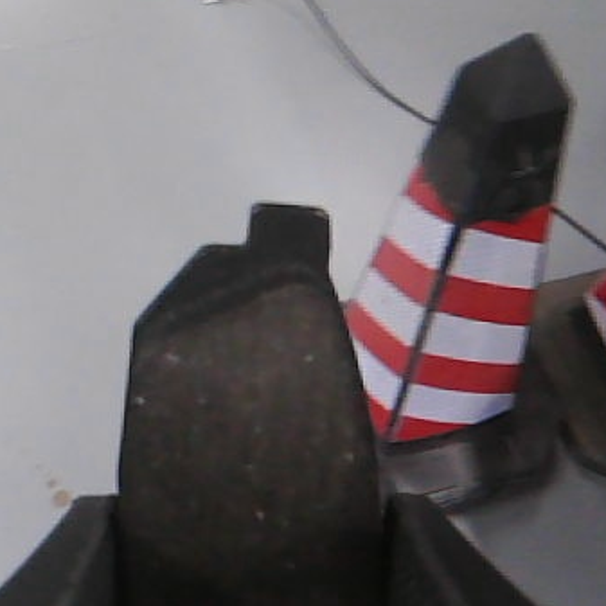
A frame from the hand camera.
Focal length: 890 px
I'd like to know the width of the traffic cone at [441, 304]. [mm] Maybe 203mm.
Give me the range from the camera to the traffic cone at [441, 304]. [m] 1.002m.
